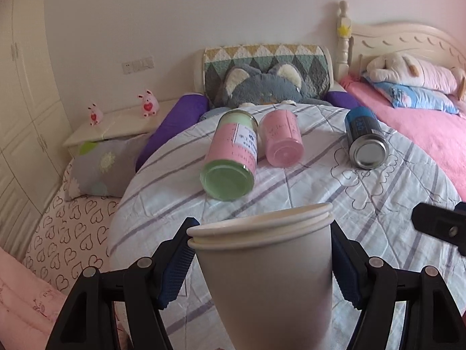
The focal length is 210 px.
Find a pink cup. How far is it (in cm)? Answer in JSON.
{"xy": [279, 129], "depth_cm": 28.7}
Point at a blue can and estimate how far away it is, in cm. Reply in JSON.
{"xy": [368, 147], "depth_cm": 26.8}
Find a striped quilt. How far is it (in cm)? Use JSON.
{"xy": [372, 203], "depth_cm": 24.0}
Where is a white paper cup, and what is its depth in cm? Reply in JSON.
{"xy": [267, 269], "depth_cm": 6.8}
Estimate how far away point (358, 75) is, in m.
1.117
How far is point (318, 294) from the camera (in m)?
0.076
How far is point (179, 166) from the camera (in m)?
0.316
